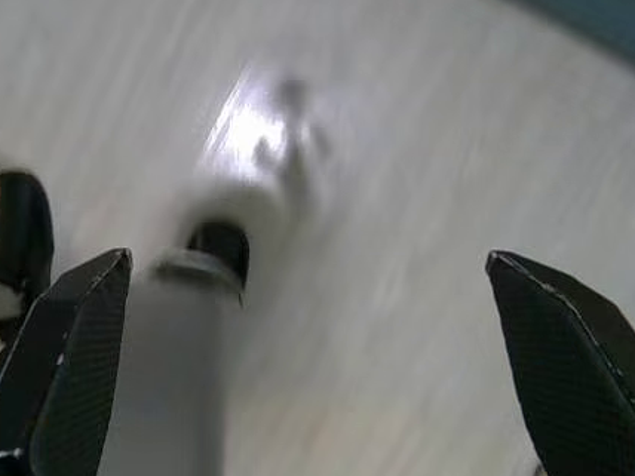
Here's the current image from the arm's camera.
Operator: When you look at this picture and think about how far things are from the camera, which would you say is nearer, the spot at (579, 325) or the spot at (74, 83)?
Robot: The spot at (579, 325)
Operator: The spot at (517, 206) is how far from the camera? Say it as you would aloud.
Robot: Sixty-five centimetres
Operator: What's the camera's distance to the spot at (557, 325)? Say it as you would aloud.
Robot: Nine centimetres
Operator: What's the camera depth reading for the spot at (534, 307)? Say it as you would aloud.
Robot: Ten centimetres
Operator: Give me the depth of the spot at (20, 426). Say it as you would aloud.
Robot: Seven centimetres
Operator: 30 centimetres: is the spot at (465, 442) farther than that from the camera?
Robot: Yes
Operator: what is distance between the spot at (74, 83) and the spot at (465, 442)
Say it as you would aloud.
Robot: Fifty-eight centimetres
